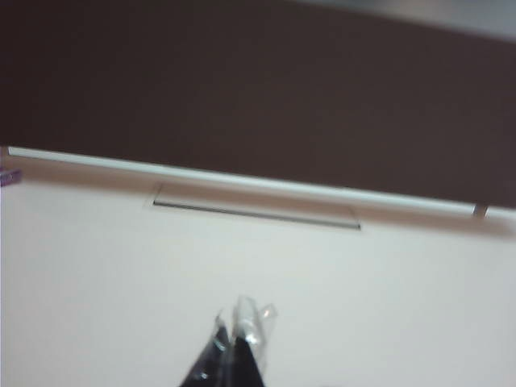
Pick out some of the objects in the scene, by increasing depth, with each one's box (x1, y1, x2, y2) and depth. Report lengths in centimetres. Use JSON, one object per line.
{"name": "dark brown panel", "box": [2, 0, 516, 206], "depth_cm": 67.0}
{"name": "white light strip", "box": [8, 147, 474, 214], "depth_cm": 79.6}

